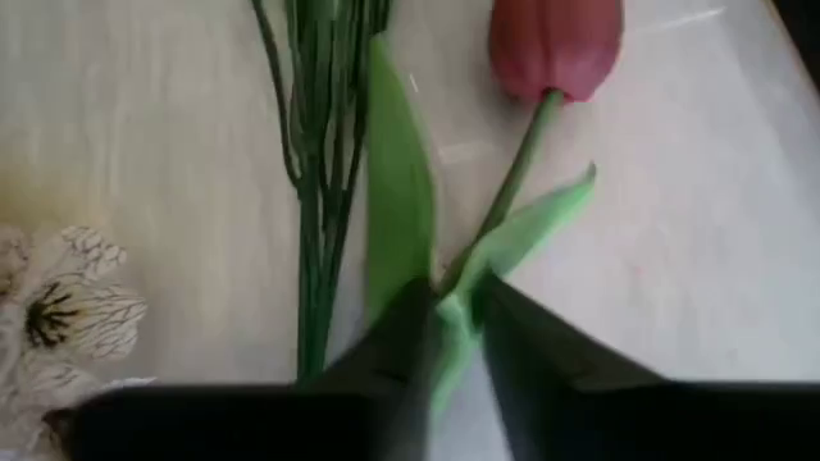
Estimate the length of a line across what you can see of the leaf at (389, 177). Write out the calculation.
Real size ~ 1.6 cm
Edge pixels: (367, 177), (429, 178)
Size in pixels = sqrt((429 - 367)**2 + (178 - 177)**2) = 62 px
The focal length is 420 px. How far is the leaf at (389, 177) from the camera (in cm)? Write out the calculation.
Depth = focal length * real size / size in pixels = 420 * 1.6 / 62 = 10.8 cm
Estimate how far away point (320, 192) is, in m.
0.11
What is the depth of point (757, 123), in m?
0.13
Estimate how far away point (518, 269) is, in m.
0.11
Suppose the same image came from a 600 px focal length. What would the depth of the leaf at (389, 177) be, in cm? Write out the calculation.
Depth = focal length * real size / size in pixels = 600 * 1.6 / 62 = 15.5 cm
